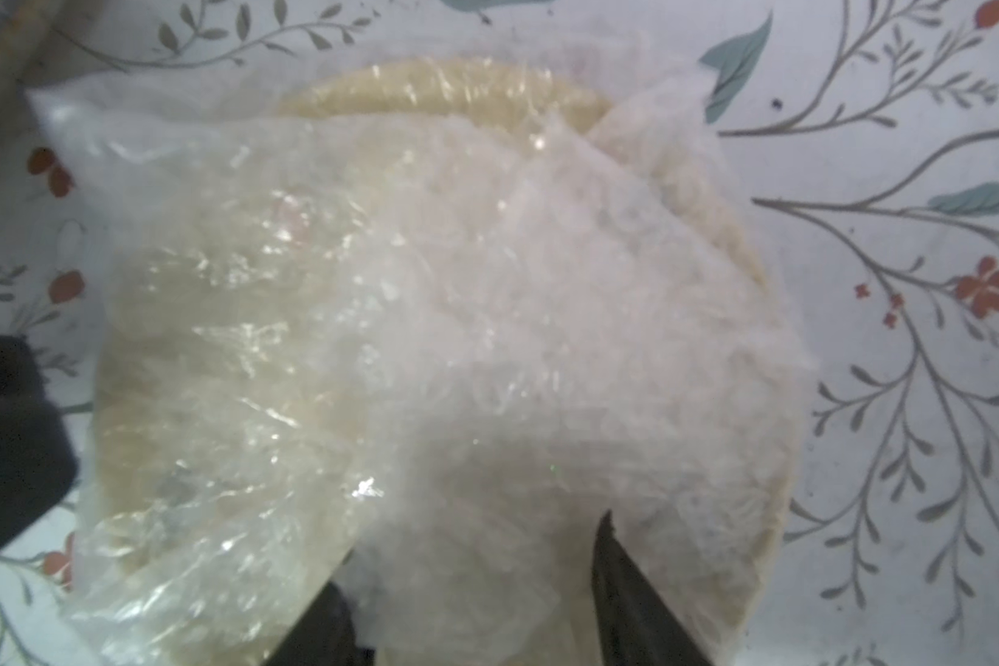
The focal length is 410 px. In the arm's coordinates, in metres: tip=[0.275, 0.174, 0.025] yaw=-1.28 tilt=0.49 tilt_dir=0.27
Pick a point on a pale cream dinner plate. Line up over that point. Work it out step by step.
Pale cream dinner plate: pixel (414, 86)
Spot straight below the gripper: (489, 534)
Error right in the picture ≈ -0.018 m
Error up in the picture ≈ 0.103 m
Picture right, in the arm's axes = (cos(yaw), sin(yaw)) = (cos(-1.28), sin(-1.28)) = (0.287, -0.958)
Picture up, in the arm's axes = (-sin(yaw), cos(yaw)) = (0.958, 0.287)
Move = error right · picture right + error up · picture up = -0.018 · (0.287, -0.958) + 0.103 · (0.958, 0.287) = (0.094, 0.047) m
New position = tip + move = (0.275, 0.174) + (0.094, 0.047) = (0.369, 0.221) m
Distance to move = √(0.094² + 0.047²) = 0.105 m
Lined up before the move (within 0.02 m)? 0.105 ≥ 0.02, so no
